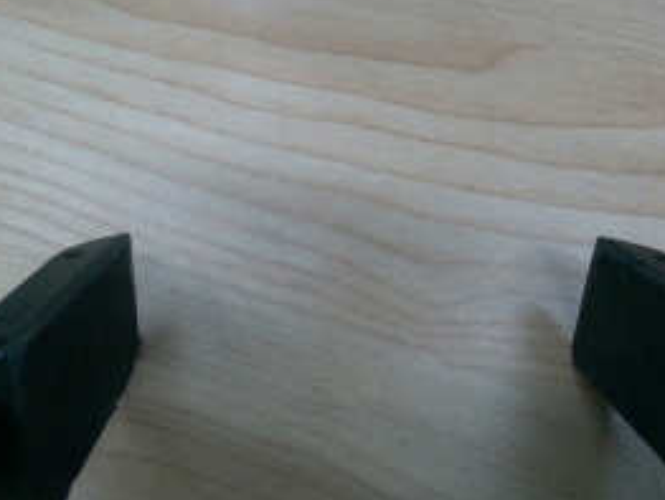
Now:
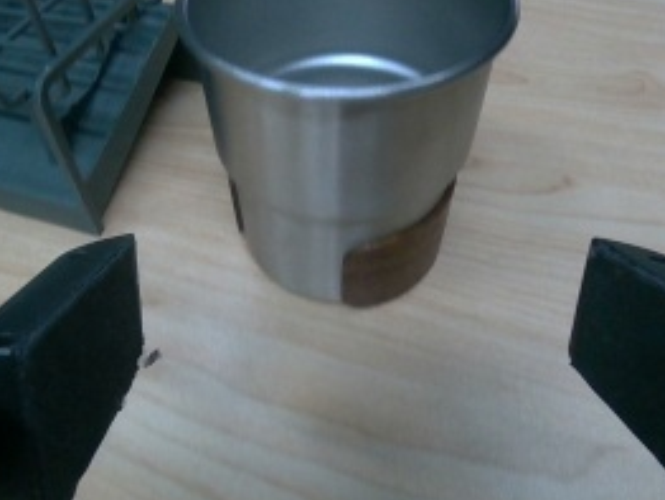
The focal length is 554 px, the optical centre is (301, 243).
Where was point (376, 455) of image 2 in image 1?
[280, 58]
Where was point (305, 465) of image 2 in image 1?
[204, 69]
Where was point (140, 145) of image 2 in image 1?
out of view
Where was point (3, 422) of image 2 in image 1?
on the gripper
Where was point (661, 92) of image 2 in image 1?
out of view
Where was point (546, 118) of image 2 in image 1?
out of view
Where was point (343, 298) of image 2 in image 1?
out of view
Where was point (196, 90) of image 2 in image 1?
out of view
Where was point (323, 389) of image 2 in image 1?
[227, 10]
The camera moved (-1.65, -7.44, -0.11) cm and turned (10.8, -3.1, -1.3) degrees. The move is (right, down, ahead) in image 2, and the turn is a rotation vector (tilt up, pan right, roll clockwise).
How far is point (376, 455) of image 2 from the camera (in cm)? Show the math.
Match in image 1: (280, 58)
Lens distortion: small
Corrected for the turn = (280, 58) rotated by (-10.8, 3.1, 1.3) degrees = (313, 168)
Disparity in y = 168 - 455 = -287 px
Pixels from centre = 168 - 243 = -75 px
Depth = (focal length * move down - pixels from centre * move ahead) / disparity = (554 * (-7.44) - (-75) * (-0.11)) / (-287) = (-4121.76 - 8.25) / (-287) = -4130.01 / (-287) = 14.4 cm
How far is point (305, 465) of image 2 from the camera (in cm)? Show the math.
Match in image 1: (204, 69)
Lens distortion: small
Corrected for the turn = (204, 69) rotated by (-10.8, 3.1, 1.3) degrees = (241, 178)
Disparity in y = 178 - 465 = -287 px
Pixels from centre = 178 - 243 = -65 px
Depth = (focal length * move down - pixels from centre * move ahead) / disparity = (554 * (-7.44) - (-65) * (-0.11)) / (-287) = (-4121.76 - 7.15) / (-287) = -4128.91 / (-287) = 14.4 cm
